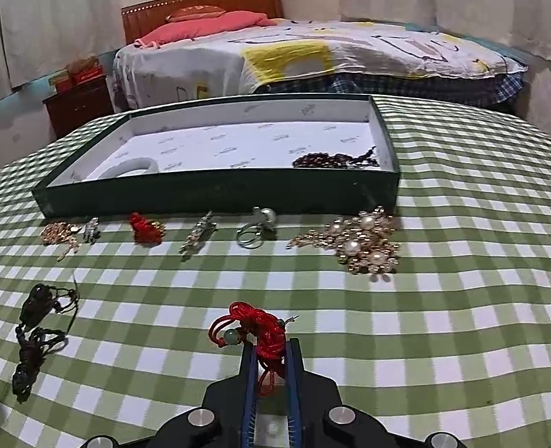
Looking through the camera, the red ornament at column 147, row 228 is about 223 mm away.
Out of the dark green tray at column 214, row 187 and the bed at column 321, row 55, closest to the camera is the dark green tray.
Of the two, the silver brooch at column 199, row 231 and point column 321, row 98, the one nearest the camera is the silver brooch at column 199, row 231.
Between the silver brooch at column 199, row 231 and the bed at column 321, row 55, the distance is 635 mm.
